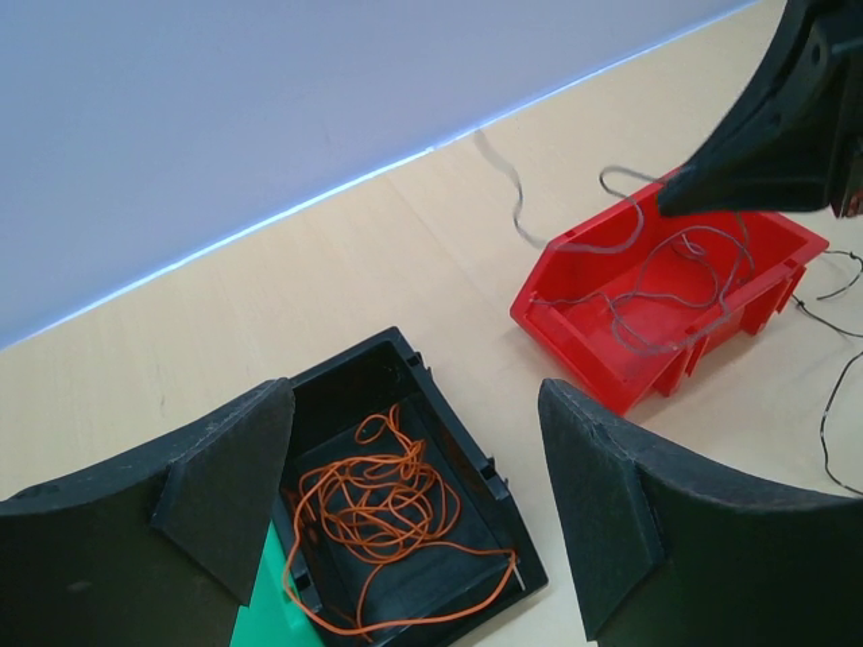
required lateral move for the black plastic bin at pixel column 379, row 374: left
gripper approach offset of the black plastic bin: 13 centimeters
